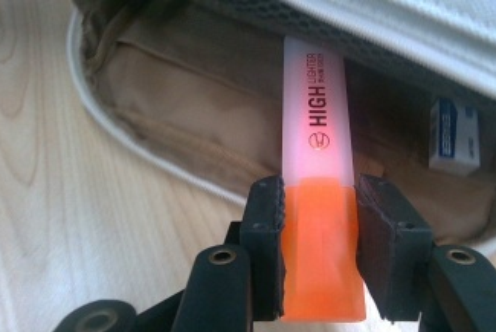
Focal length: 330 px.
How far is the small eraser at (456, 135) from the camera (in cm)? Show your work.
Physical size ≈ 2.0 cm
Edges: (431, 135), (478, 135)
Size in the image = 478 − 431 = 47 px
Distance from the camera = focal length × physical size ÷ size in the image = 330 × 2.0 ÷ 47 = 14.0 cm
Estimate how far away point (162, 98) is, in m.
0.163
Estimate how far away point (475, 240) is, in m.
0.138
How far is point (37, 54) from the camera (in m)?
0.175
